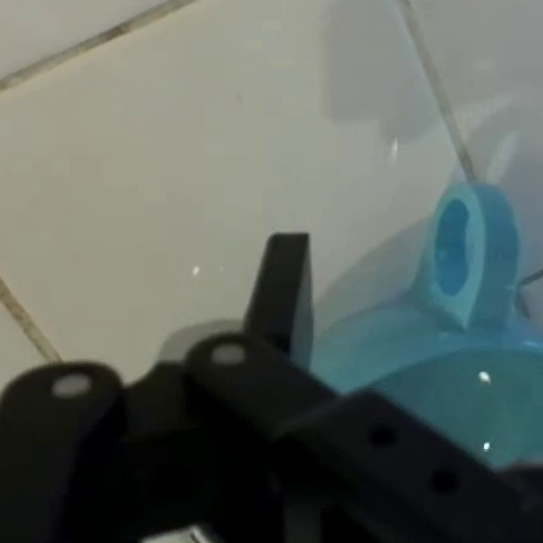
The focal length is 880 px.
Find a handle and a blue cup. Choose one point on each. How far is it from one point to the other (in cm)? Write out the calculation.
Handle: at (471, 246), depth: about 22.9 cm
Blue cup: at (444, 348), depth: about 22.4 cm
Offset across the image: about 2.7 cm
Depth offset = 22.9 - 22.4 = 0.5 cm
Total distance = sqrt(offset across the image^2 + depth offset^2) = sqrt(2.7^2 + 0.5^2) = 2.7 cm
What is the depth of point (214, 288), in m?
0.221
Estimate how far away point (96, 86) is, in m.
0.193
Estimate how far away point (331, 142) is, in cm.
21.5
